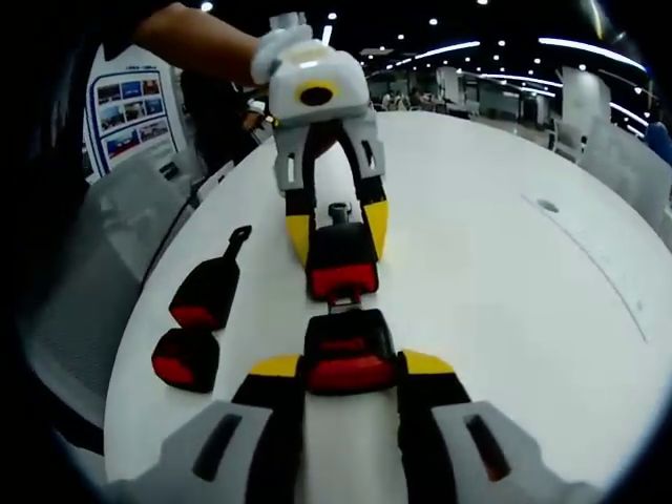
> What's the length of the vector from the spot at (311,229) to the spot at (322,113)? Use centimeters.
Roughly 9.8 centimeters.
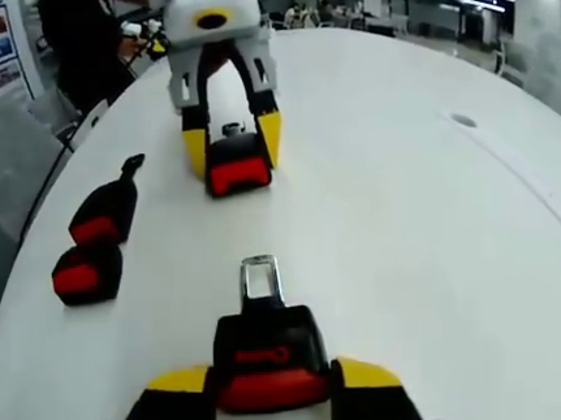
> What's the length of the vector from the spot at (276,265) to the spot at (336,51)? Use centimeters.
Roughly 78.1 centimeters.
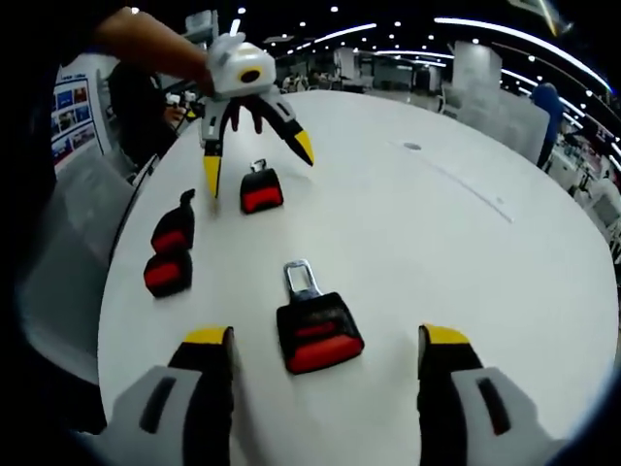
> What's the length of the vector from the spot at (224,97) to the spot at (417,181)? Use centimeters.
Roughly 29.5 centimeters.
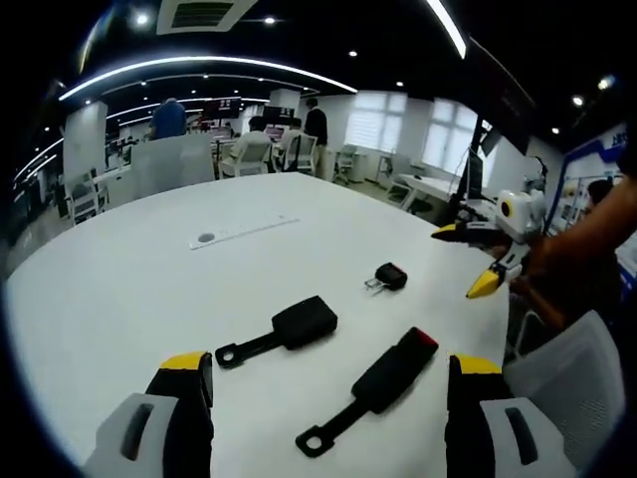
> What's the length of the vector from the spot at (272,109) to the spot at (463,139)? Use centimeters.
Roughly 344.4 centimeters.
